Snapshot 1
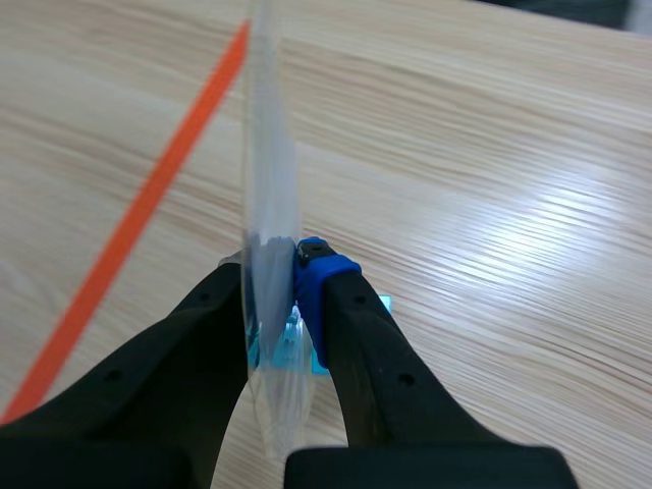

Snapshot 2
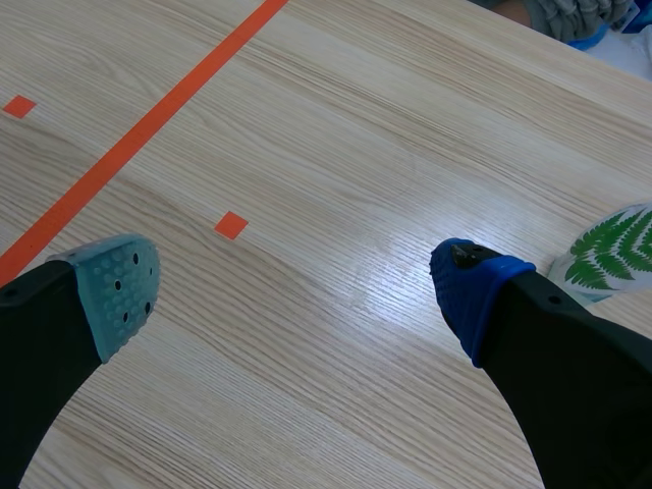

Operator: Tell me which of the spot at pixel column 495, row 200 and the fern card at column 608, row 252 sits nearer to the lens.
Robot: The fern card at column 608, row 252.
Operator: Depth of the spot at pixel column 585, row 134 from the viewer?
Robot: 40.6cm.
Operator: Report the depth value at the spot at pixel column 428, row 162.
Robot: 36.9cm.
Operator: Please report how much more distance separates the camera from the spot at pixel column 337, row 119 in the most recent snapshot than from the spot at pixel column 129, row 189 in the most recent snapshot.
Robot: 5.5cm.
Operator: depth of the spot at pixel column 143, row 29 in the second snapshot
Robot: 39.5cm.
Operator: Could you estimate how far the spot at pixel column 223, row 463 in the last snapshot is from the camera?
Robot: 25.1cm.
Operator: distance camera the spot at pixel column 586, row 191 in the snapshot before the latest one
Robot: 24.1cm.
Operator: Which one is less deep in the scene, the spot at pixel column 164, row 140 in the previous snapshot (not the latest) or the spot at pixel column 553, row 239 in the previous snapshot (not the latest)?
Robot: The spot at pixel column 553, row 239 in the previous snapshot (not the latest).
